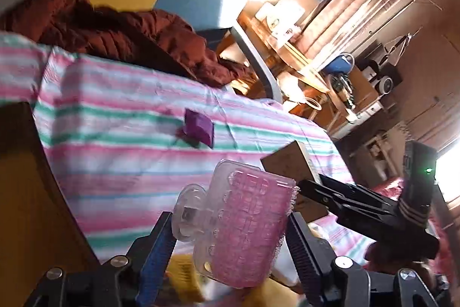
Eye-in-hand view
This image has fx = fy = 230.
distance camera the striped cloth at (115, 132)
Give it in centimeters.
Maybe 28.6 cm.
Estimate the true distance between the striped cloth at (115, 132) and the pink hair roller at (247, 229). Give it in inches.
Approximately 9.9 in.
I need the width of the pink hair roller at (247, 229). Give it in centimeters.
5.7 cm wide.
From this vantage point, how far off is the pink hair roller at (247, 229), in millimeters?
It's about 106 mm away.
